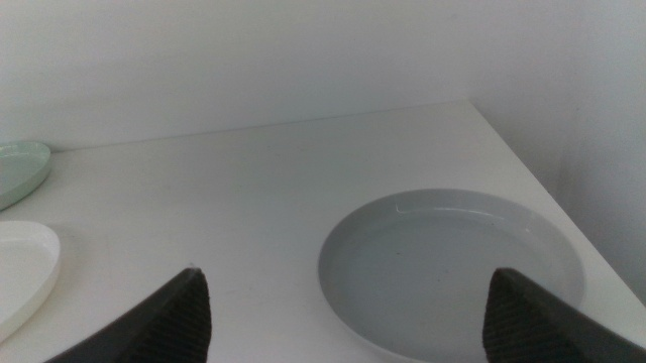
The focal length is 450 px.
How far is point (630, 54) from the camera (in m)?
0.491
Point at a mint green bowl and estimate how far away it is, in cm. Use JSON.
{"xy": [20, 165], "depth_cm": 60.9}
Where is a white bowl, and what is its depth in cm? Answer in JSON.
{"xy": [20, 267], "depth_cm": 41.1}
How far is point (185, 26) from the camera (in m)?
0.558
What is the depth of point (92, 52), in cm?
56.7
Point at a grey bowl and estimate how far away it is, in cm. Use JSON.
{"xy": [455, 263], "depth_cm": 36.1}
